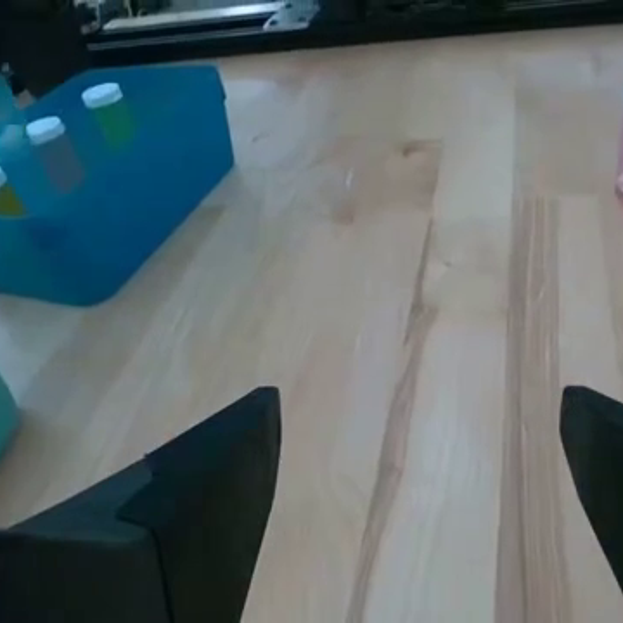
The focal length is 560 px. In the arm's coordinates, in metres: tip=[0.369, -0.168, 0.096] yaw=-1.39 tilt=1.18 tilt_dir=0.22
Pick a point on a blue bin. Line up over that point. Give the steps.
Blue bin: at (59, 256)
Going straight down, the gripper lands at: (438, 610)
Gap right in the picture: about -0.182 m
Gap up in the picture: about 0.168 m
Picture right, in the arm's axes = (cos(yaw), sin(yaw)) = (cos(-1.39), sin(-1.39)) = (0.180, -0.984)
Picture up, in the arm's axes = (-sin(yaw), cos(yaw)) = (0.984, 0.180)
Move = gap right * picture right + gap up * picture up = -0.182 * (0.180, -0.984) + 0.168 * (0.984, 0.180) = (0.133, 0.209) m
New position = tip + move = (0.369, -0.168) + (0.133, 0.209) = (0.502, 0.041) m
Length of the move = sqrt(0.133^2 + 0.209^2) = 0.248 m
Lined up already (within 0.02 m)? 0.248 >= 0.02, so no
